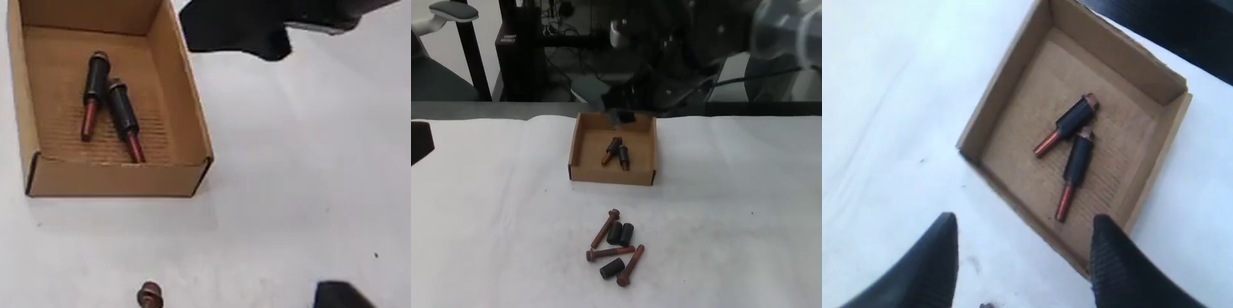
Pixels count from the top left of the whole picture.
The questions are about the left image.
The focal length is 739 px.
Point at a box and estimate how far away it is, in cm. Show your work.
Position in the image: (50, 83)
Edges: (14, 87), (195, 87)
Apparent span = 195 − 14 = 181 px
True span ≈ 12.9 cm
Depth = focal length × true span / apparent span = 739 × 12.9 / 181 = 52.7 cm
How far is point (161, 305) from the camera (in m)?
0.448
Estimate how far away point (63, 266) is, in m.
0.455
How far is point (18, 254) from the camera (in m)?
0.453
